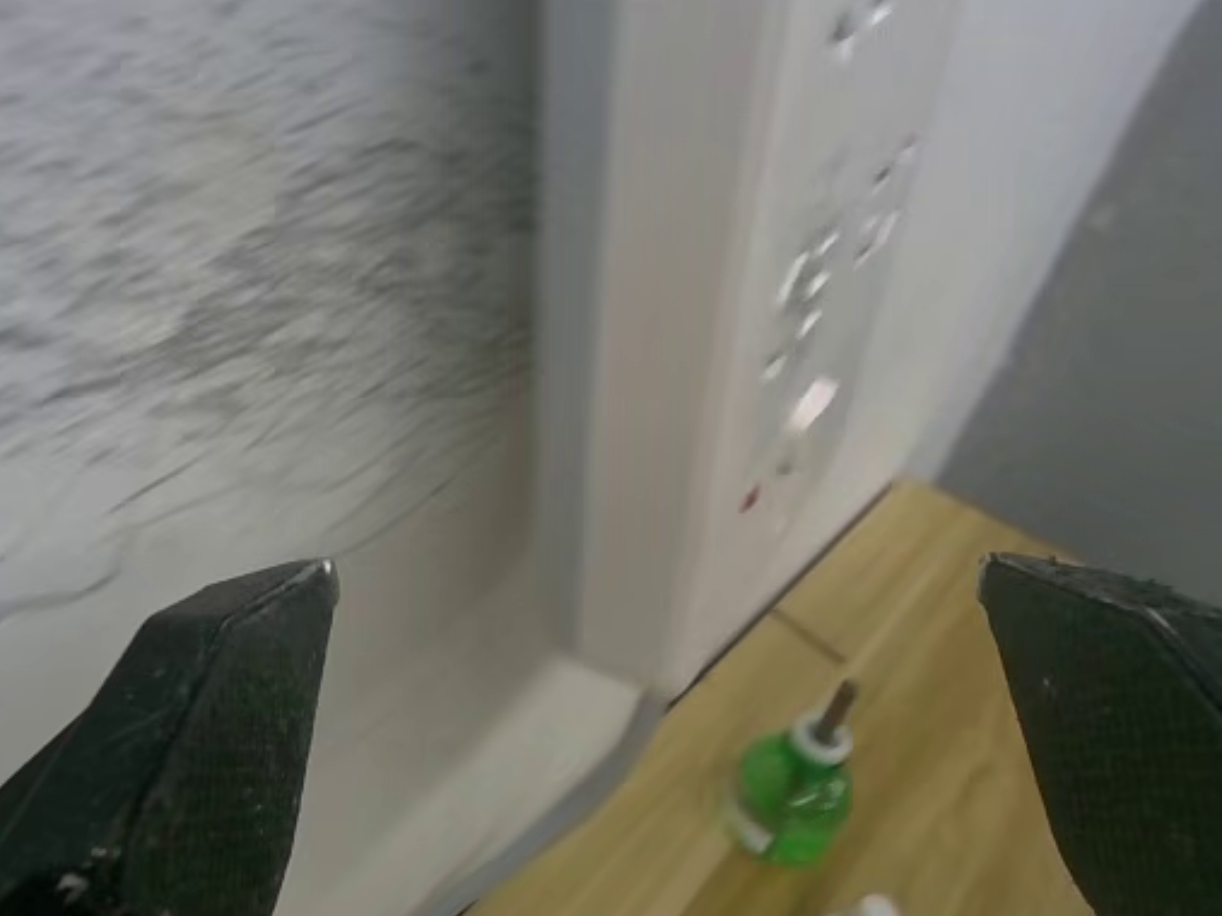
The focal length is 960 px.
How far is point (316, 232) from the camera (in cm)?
10.5
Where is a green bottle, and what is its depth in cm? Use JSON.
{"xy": [789, 796], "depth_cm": 33.6}
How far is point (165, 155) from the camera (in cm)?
8.7
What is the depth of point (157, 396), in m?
0.10
